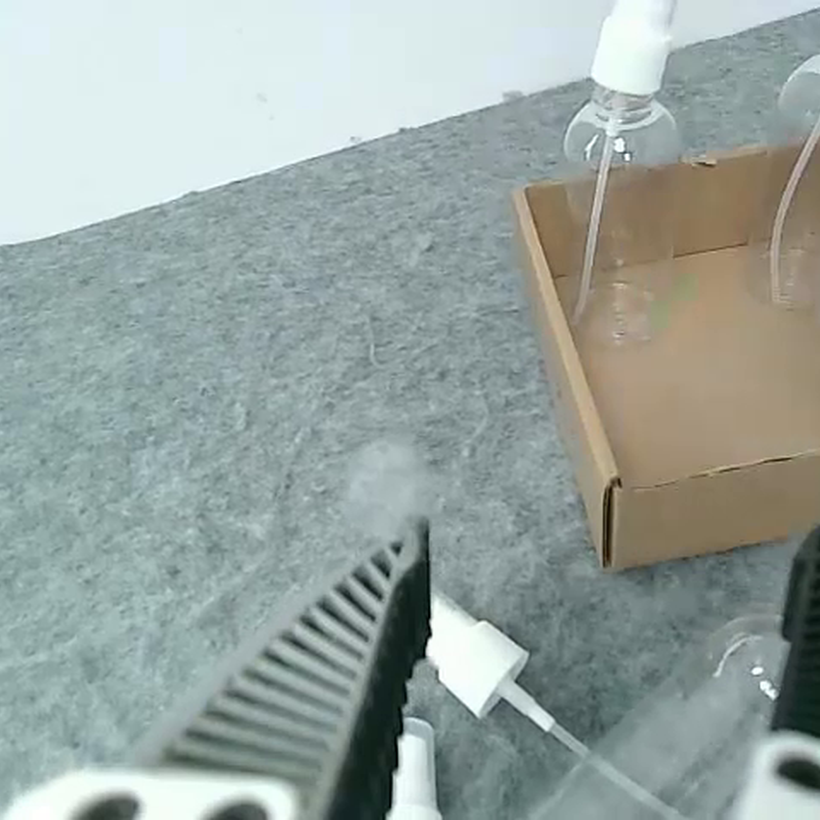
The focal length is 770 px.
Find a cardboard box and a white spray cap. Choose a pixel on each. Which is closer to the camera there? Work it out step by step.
Cardboard box: at (737, 431), depth ≈ 29.0 cm
White spray cap: at (634, 41), depth ≈ 23.4 cm
Compare the depths: 23.4 < 29.0
Closer to the camera: white spray cap
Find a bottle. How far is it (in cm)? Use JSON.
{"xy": [622, 144], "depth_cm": 26.1}
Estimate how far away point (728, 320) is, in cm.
32.8
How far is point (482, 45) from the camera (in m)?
0.44
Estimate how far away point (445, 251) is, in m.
0.38
